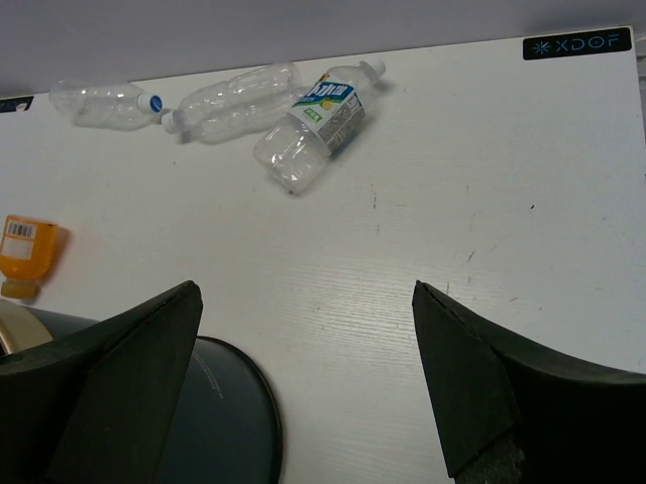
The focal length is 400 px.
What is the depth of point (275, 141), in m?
0.473
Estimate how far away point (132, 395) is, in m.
0.096
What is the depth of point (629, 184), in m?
0.395
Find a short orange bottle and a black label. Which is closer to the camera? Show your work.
Short orange bottle: at (27, 247), depth ~ 55.3 cm
Black label: at (607, 40), depth ~ 45.1 cm
Depths: 45.1 < 55.3
Answer: black label
